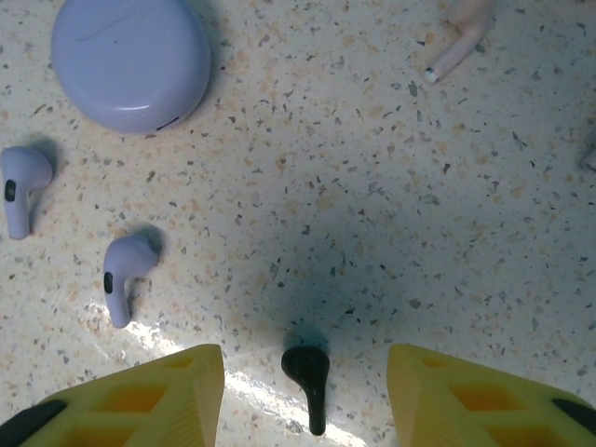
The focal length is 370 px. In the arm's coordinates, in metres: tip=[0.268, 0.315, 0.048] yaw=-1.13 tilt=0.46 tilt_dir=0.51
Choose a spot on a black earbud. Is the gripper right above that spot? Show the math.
Black earbud: at (310, 377)
Where the gripper would land: (307, 324)
Error right in the picture ≈ 0.001 m
Error up in the picture ≈ -0.017 m
Picture right, in the arm's axes = (cos(yaw), sin(yaw)) = (cos(-1.13), sin(-1.13)) = (0.427, -0.904)
Picture up, in the arm's axes = (-sin(yaw), cos(yaw)) = (0.904, 0.427)
Move = error right × picture right + error up × picture up = 0.001 × (0.427, -0.904) + (-0.017) × (0.904, 0.427) = (-0.015, -0.008) m
New position = tip + move = (0.268, 0.315) + (-0.015, -0.008) = (0.253, 0.307) m
Length of the move = √((-0.015)² + (-0.008)²) = 0.017 m
Lined up (within 0.02 m)? 0.017 < 0.02, so yes
